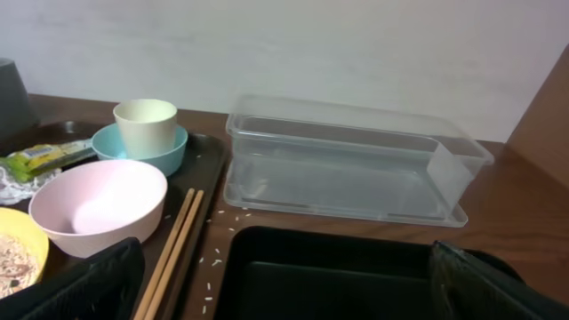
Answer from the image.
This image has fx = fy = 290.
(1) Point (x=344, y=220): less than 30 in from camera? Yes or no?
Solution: yes
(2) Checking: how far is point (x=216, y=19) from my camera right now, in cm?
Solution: It's roughly 51.8 cm from the lens.
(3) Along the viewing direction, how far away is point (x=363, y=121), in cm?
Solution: That's 44.2 cm.
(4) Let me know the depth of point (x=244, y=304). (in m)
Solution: Roughly 0.252 m.
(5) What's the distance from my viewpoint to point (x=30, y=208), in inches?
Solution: Point (x=30, y=208) sits about 10.0 in away.
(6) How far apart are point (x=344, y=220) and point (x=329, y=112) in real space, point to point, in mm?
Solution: Around 164 mm, point to point.
